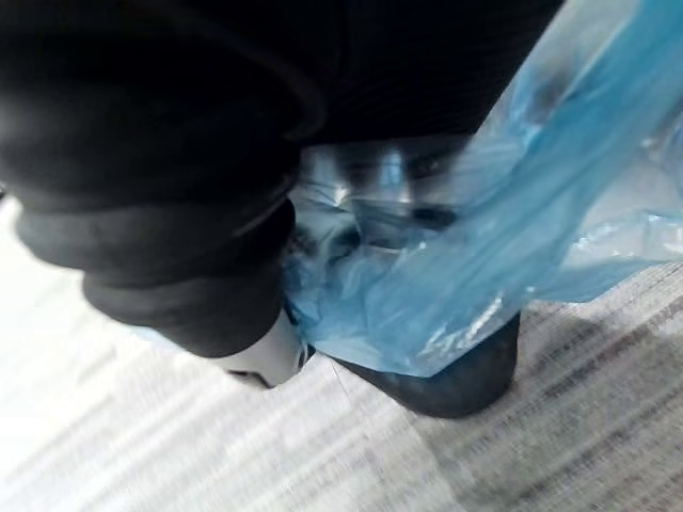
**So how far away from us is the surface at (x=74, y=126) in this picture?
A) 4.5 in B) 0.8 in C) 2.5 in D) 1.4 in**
C

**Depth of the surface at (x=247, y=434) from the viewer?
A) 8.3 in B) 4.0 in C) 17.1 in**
C

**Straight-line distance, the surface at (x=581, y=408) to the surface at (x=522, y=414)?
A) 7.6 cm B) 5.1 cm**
B

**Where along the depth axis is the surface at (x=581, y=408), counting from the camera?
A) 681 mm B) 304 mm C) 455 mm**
B

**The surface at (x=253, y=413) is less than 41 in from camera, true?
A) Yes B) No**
A

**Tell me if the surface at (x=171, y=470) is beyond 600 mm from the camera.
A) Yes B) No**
B

